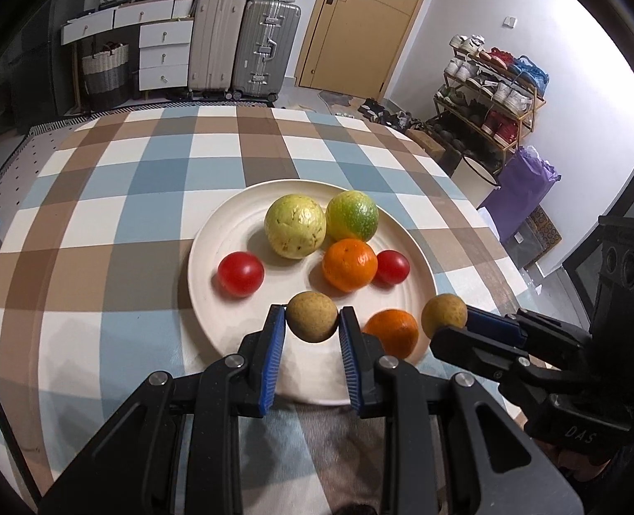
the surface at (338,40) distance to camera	196 cm
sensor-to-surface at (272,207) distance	21 cm
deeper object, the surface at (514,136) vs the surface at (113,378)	the surface at (514,136)
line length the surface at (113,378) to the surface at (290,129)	44 cm
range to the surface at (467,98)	143 cm
